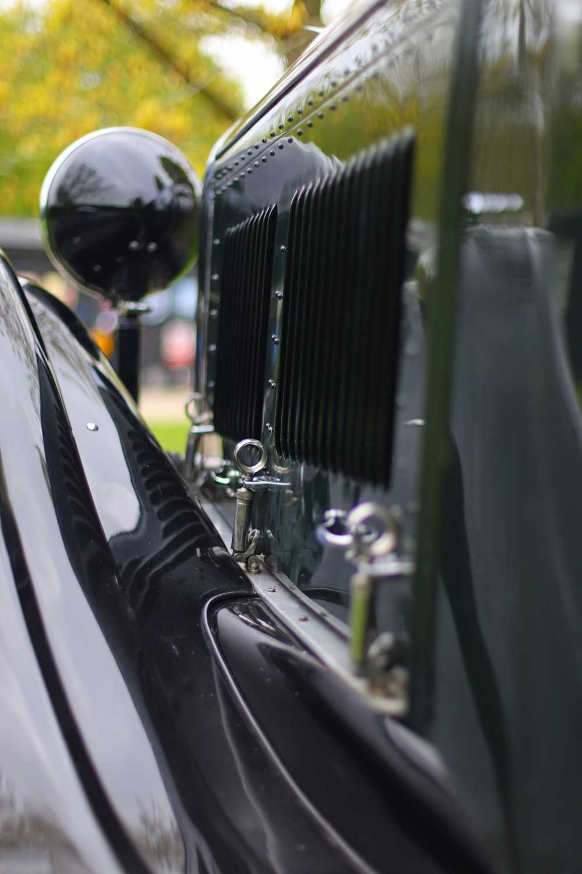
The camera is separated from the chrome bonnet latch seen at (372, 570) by 92 centimeters.
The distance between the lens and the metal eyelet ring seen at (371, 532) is 99 centimeters.
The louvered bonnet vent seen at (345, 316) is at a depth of 106 centimeters.
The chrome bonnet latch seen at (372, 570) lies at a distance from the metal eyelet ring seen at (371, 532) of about 7 centimeters.
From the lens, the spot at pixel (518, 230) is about 94 centimeters away.
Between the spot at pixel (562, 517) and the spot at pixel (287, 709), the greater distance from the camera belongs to the spot at pixel (287, 709).
